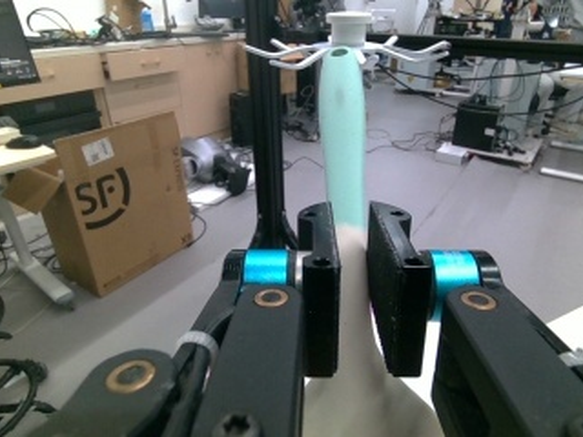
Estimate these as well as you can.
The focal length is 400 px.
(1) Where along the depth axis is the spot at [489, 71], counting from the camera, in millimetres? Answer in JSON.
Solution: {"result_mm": 3102}
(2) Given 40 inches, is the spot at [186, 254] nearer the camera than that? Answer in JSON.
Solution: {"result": false}
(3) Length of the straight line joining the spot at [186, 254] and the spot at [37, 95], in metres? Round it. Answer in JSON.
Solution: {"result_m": 1.26}
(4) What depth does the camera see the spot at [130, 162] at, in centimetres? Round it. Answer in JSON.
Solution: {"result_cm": 159}
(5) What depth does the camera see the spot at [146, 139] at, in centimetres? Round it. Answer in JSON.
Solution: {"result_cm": 163}
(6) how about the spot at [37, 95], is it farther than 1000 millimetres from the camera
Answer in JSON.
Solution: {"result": true}
